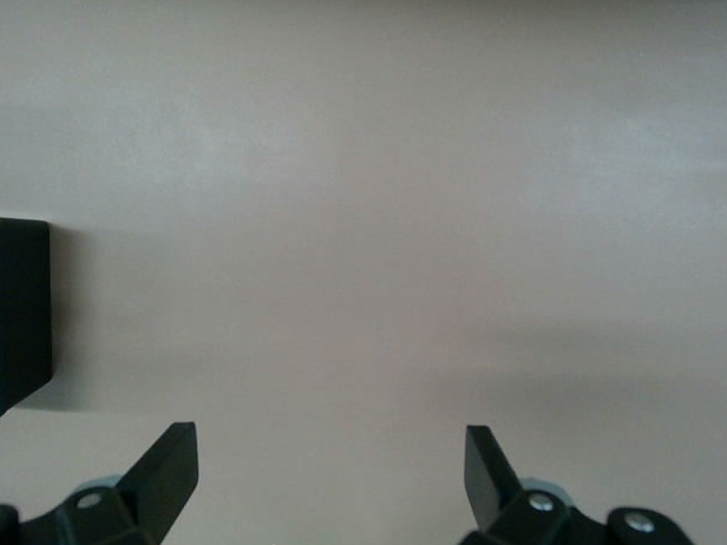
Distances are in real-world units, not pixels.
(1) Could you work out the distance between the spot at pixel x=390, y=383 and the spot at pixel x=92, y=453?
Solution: 0.425 m
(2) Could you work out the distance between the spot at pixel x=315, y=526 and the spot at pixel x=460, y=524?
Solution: 0.202 m
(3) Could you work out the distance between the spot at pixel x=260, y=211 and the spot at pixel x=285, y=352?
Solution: 0.187 m
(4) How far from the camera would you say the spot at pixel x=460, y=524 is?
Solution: 0.630 m
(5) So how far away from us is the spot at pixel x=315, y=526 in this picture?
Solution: 0.636 m
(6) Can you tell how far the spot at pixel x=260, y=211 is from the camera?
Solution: 0.587 m
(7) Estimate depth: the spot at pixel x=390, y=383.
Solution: 0.609 m
